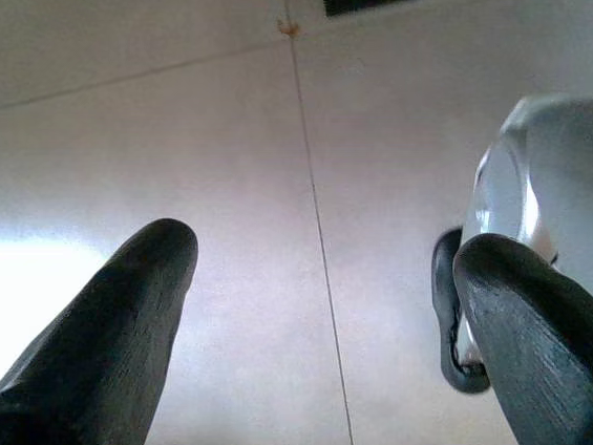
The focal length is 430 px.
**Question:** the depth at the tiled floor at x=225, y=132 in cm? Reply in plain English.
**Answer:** The tiled floor at x=225, y=132 sits about 57.5 cm away.

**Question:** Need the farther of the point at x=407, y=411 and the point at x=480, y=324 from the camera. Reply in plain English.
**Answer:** The point at x=407, y=411, by depth.

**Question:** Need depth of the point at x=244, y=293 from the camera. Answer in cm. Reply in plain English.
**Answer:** That's 59.3 cm.

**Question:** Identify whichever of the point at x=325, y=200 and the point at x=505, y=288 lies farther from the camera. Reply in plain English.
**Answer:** The point at x=325, y=200, I'd say.

